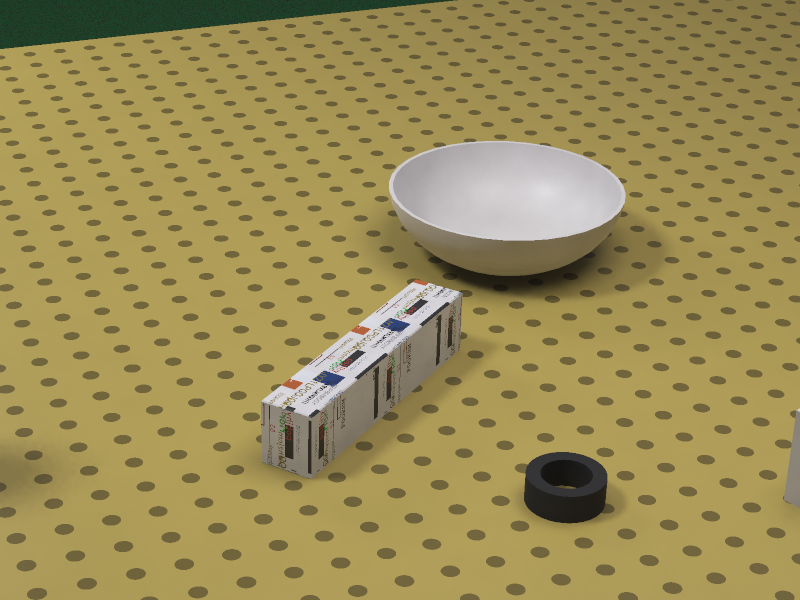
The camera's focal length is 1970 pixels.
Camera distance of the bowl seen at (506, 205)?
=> 1.55 meters
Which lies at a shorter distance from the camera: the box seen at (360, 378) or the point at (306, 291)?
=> the box seen at (360, 378)
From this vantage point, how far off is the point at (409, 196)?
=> 1.51 meters
